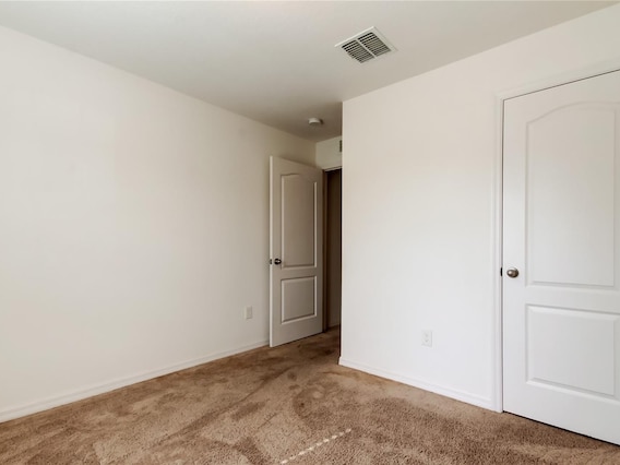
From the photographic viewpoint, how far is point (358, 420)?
201 cm

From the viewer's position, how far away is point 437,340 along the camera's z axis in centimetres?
239

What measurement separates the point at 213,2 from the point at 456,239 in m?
2.11

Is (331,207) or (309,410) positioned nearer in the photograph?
(309,410)

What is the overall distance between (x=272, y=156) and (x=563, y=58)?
2590mm

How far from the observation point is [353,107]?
9.78ft

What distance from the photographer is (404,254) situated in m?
2.59

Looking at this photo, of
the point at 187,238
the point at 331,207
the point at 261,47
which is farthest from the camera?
the point at 331,207

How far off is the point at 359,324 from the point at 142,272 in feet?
6.12

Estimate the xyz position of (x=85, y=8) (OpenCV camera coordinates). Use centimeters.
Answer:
(-127, -128, 193)

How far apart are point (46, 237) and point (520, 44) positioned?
132 inches

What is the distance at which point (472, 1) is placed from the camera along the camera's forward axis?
1.75 m

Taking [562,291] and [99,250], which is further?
[99,250]

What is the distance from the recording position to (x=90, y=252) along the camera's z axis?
8.01 ft

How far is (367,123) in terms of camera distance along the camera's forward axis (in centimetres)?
287

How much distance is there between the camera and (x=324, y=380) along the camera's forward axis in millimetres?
2630

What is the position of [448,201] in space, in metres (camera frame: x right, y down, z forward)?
(1.01, -0.23, 2.35)

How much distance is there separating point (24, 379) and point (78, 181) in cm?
132

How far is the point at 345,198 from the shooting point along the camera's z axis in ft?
9.91

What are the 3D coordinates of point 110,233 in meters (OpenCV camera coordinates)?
(-1.49, 0.00, 2.54)

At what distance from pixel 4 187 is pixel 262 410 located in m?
2.13

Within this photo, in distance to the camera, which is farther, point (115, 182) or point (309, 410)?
point (115, 182)

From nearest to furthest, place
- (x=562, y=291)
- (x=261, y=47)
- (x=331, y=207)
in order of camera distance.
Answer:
(x=562, y=291), (x=261, y=47), (x=331, y=207)
